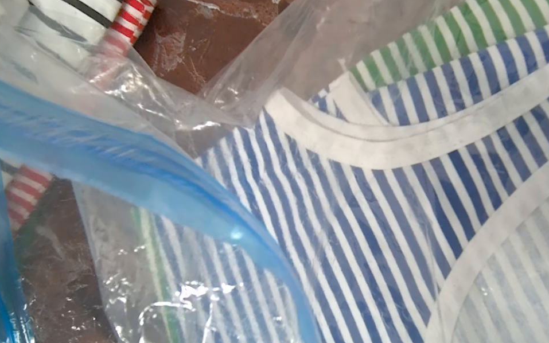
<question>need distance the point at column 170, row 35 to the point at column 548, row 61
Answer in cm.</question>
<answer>Roughly 23.7 cm.</answer>
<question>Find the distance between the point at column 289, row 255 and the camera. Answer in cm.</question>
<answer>Roughly 22.0 cm from the viewpoint.</answer>
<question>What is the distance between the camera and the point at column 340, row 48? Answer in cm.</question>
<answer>Roughly 23.5 cm.</answer>
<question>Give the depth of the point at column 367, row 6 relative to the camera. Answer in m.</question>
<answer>The camera is 0.233 m from the point at column 367, row 6.</answer>
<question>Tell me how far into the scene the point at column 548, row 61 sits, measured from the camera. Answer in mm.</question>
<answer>184 mm or so.</answer>
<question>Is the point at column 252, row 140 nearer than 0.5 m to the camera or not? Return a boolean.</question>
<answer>true</answer>
